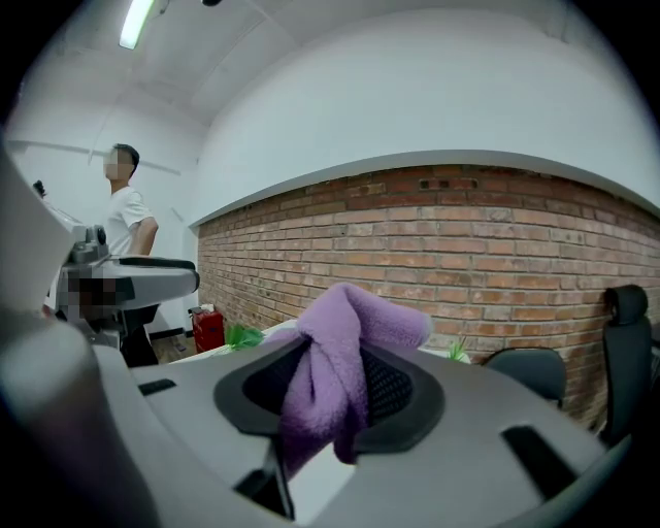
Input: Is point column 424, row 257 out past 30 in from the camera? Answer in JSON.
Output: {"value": false}
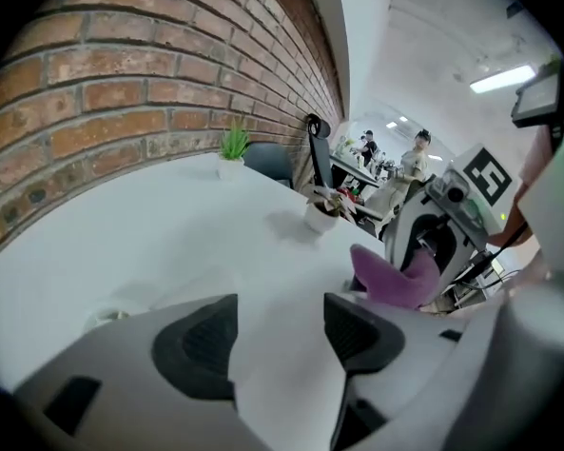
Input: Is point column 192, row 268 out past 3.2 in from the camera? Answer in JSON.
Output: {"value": true}
